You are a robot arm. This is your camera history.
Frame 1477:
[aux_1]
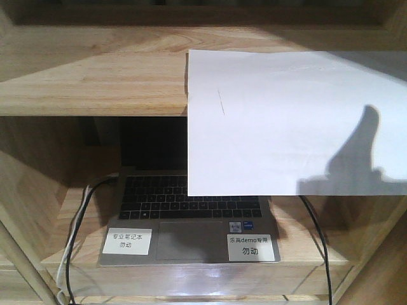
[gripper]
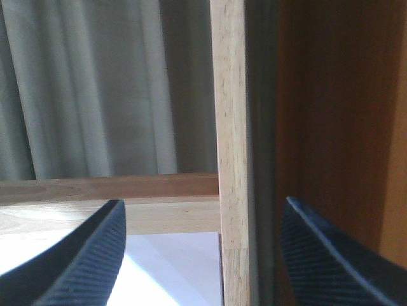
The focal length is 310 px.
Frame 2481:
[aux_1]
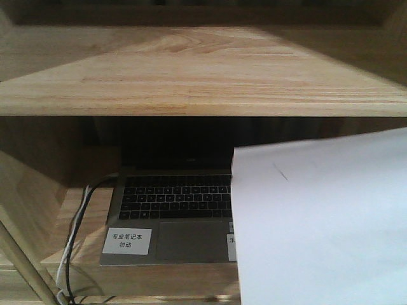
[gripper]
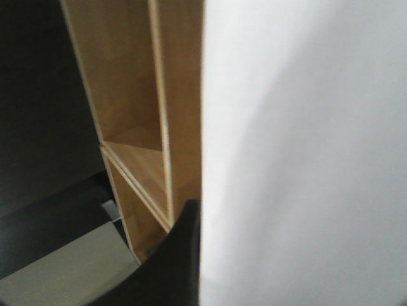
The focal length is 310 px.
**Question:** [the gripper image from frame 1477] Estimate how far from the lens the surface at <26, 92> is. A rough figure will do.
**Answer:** 0.55 meters

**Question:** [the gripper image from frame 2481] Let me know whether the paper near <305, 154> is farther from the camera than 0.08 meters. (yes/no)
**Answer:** yes

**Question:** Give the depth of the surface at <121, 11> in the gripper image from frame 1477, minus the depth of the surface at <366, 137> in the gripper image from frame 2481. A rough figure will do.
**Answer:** 0.40 meters

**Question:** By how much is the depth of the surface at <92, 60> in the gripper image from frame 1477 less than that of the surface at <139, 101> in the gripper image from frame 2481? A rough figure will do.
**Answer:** 0.19 meters

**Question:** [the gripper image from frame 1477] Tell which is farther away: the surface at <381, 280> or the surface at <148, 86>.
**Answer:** the surface at <148, 86>

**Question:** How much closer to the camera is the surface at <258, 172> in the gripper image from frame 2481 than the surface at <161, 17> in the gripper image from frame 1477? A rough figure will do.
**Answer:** 0.35 meters

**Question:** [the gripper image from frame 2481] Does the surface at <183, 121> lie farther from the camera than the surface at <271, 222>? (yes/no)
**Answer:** yes

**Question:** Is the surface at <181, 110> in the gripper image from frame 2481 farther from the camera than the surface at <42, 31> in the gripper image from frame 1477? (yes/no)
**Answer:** no

